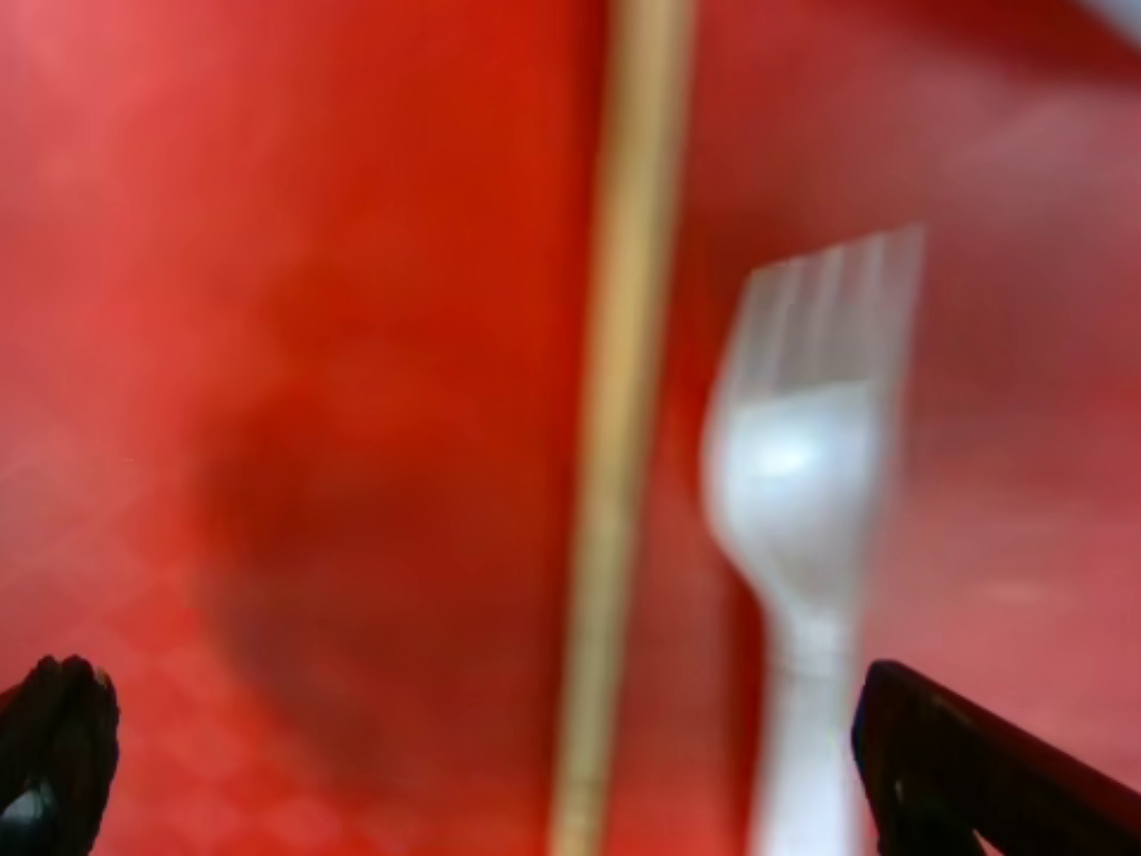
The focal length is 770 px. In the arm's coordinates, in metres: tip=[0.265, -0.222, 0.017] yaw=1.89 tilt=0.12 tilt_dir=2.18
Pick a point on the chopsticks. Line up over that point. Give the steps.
Chopsticks: pixel (631, 357)
Spot straight below the gripper: (461, 577)
Gap right in the image ≈ 0.024 m
Gap up in the image ≈ 0.036 m
Image right, in the arm's axes = (cos(yaw), sin(yaw)) = (cos(1.89), sin(1.89)) = (-0.314, 0.949)
Image up, in the arm's axes = (-sin(yaw), cos(yaw)) = (-0.949, -0.314)
Move = gap right × image right + gap up × image up = 0.024 × (-0.314, 0.949) + 0.036 × (-0.949, -0.314) = (-0.042, 0.011) m
Goal = tip + move = (0.265, -0.222) + (-0.042, 0.011) = (0.223, -0.211) m
Distance to move = √((-0.042)² + 0.011²) = 0.043 m
Already lined up (within 0.02 m)? 0.043 ≥ 0.02, so no
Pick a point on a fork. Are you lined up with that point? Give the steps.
Fork: pixel (807, 476)
Spot straight below the gripper: (461, 577)
Gap right in the image ≈ 0.050 m
Gap up in the image ≈ 0.018 m
Image right, in the arm's axes = (cos(yaw), sin(yaw)) = (cos(1.89), sin(1.89)) = (-0.314, 0.949)
Image up, in the arm's axes = (-sin(yaw), cos(yaw)) = (-0.949, -0.314)
Move = gap right × image right + gap up × image up = 0.050 × (-0.314, 0.949) + 0.018 × (-0.949, -0.314) = (-0.033, 0.042) m
Goal = tip + move = (0.265, -0.222) + (-0.033, 0.042) = (0.232, -0.180) m
Distance to move = √((-0.033)² + 0.042²) = 0.053 m
Lined up (within 0.02 m)? 0.053 ≥ 0.02, so no
